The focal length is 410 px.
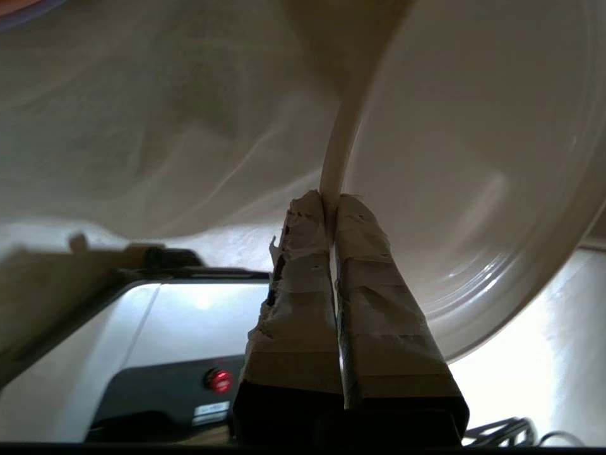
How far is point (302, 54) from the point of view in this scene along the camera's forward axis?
0.198 m

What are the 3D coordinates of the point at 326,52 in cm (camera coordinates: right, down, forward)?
(1.2, -8.8, 20.7)

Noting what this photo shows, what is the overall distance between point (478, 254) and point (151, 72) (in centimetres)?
17.5

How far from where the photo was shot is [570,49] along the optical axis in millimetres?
178

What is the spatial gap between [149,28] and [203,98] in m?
0.034

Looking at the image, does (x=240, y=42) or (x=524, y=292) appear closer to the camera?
(x=240, y=42)

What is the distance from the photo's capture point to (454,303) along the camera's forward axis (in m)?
0.209

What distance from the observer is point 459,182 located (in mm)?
187

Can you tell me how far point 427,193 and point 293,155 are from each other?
0.261 ft

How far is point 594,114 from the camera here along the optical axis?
0.201 m

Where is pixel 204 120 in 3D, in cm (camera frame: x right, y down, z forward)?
(-4.4, -4.8, 18.5)

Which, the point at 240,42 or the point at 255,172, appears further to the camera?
the point at 255,172

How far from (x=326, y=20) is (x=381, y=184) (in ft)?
0.319

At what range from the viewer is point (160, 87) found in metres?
0.167

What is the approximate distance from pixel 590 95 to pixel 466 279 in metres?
0.103

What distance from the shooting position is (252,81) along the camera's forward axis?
0.617ft

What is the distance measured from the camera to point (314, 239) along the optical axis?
0.375 ft

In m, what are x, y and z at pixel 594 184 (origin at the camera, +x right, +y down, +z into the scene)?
(0.149, -0.022, 0.212)

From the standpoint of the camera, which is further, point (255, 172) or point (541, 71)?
point (255, 172)

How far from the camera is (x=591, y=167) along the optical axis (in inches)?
8.29

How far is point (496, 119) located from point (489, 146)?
0.012 metres
